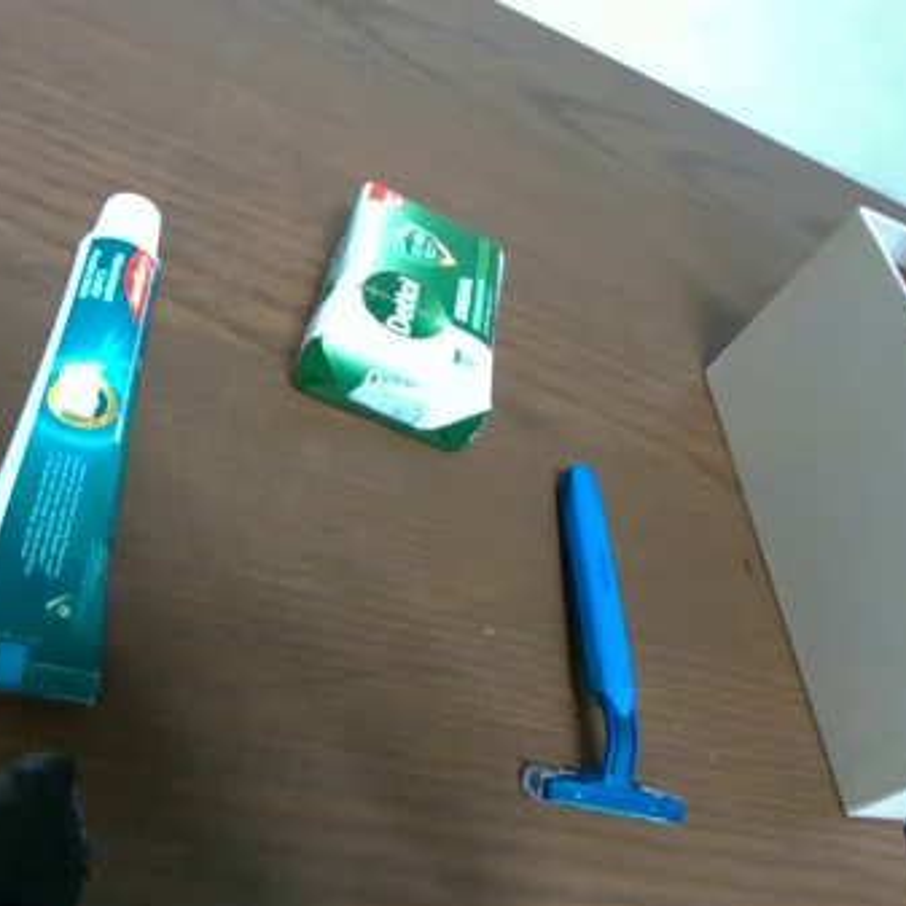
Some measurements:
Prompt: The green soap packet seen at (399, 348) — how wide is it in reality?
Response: Approximately 2.1 in.

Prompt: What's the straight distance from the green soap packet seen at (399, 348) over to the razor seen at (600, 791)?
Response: Approximately 5.2 in.

